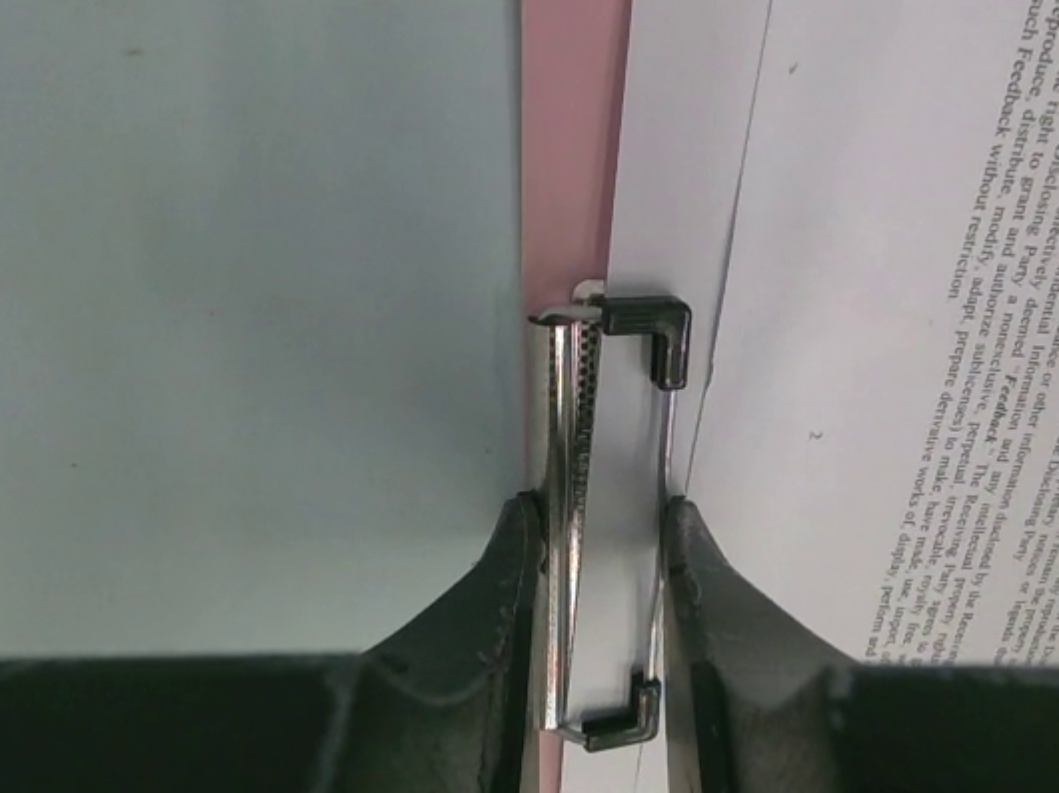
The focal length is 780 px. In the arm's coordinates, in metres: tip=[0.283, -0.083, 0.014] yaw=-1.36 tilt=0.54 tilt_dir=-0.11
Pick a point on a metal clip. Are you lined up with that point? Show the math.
Metal clip: pixel (560, 522)
Where the gripper would land: (606, 510)
Error right in the picture ≈ -0.009 m
Error up in the picture ≈ 0.000 m
Picture right, in the arm's axes = (cos(yaw), sin(yaw)) = (cos(-1.36), sin(-1.36)) = (0.209, -0.978)
Picture up, in the arm's axes = (-sin(yaw), cos(yaw)) = (0.978, 0.209)
Move = error right · picture right + error up · picture up = -0.009 · (0.209, -0.978) + 0.000 · (0.978, 0.209) = (-0.002, 0.009) m
Goal = tip + move = (0.283, -0.083) + (-0.002, 0.009) = (0.281, -0.074) m
Distance to move = √((-0.002)² + 0.009²) = 0.009 m
Lined up (within 0.02 m)? 0.009 < 0.02, so yes
